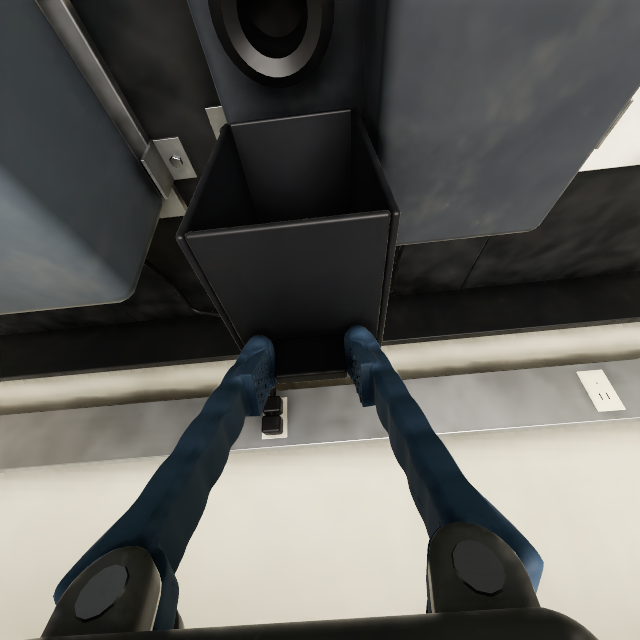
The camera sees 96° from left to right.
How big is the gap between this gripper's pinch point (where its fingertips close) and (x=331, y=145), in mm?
156

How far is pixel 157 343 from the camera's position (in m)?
0.51

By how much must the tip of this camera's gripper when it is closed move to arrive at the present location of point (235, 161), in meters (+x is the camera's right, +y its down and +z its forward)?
(-0.055, -0.136, 0.031)

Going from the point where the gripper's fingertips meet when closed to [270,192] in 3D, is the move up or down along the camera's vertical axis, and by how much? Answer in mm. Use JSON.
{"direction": "up", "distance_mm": 127}

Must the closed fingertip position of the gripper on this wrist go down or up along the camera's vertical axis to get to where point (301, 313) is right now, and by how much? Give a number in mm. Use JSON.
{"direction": "up", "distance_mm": 25}

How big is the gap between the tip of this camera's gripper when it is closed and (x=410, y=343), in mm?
351

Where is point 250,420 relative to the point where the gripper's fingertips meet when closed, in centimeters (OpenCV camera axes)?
(-9.4, 12.3, 23.5)

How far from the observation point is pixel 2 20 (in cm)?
15.7

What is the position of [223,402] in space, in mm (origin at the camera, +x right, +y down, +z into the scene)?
(-41, 35, 121)

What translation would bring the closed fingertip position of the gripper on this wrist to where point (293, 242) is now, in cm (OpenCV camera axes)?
(-0.6, -5.5, -5.3)

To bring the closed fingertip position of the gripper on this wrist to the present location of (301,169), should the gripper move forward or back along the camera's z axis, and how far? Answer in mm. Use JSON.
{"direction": "forward", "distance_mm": 48}

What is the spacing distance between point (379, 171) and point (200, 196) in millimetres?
88

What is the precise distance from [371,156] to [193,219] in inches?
3.71

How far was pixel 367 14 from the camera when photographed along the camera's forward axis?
0.16 meters

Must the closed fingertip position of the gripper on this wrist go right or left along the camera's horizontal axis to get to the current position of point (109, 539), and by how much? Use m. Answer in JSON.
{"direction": "left", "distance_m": 0.047}

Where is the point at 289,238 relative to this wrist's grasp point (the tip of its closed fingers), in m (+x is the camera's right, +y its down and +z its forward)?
(-0.007, -0.056, -0.054)

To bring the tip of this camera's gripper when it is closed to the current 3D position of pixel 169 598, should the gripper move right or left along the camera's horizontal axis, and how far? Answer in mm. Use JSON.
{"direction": "left", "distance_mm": 30}

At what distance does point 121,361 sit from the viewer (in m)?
0.49

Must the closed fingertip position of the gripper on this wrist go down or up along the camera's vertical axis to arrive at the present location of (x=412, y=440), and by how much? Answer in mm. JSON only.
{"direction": "down", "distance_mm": 17}

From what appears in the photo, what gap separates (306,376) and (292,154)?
0.17 m
